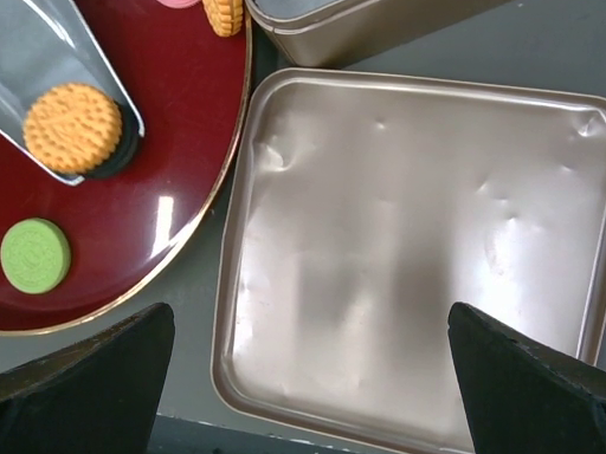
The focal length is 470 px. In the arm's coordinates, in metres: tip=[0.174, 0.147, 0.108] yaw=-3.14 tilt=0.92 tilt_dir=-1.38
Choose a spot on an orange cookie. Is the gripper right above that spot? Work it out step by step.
Orange cookie: pixel (72, 127)
Spot straight below the gripper: (355, 293)
Error right in the picture ~ -0.141 m
Error up in the picture ~ 0.084 m
Picture right, in the arm's axes = (cos(yaw), sin(yaw)) = (cos(-3.14), sin(-3.14)) = (-1.000, -0.002)
Picture up, in the arm's axes = (-sin(yaw), cos(yaw)) = (0.002, -1.000)
Move = error right * picture right + error up * picture up = -0.141 * (-1.000, -0.002) + 0.084 * (0.002, -1.000) = (0.141, -0.084) m
Target = tip + move = (0.174, 0.147) + (0.141, -0.084) = (0.315, 0.063) m
Length of the move = sqrt(0.141**2 + (-0.084)**2) = 0.164 m
Lined up (within 0.02 m)? 0.164 >= 0.02, so no
